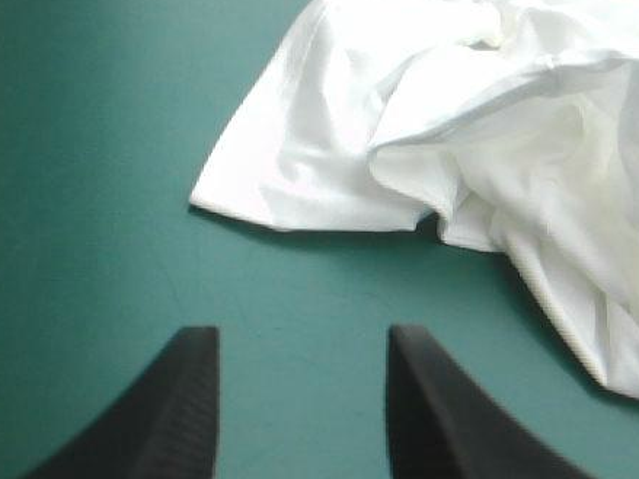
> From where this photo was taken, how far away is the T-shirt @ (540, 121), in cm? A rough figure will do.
29cm
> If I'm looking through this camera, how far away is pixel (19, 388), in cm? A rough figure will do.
24cm
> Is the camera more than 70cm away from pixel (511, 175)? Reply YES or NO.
NO
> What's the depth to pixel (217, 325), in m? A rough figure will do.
0.27m
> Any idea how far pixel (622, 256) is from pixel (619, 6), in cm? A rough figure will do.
15cm
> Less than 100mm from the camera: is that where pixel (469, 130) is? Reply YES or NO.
NO
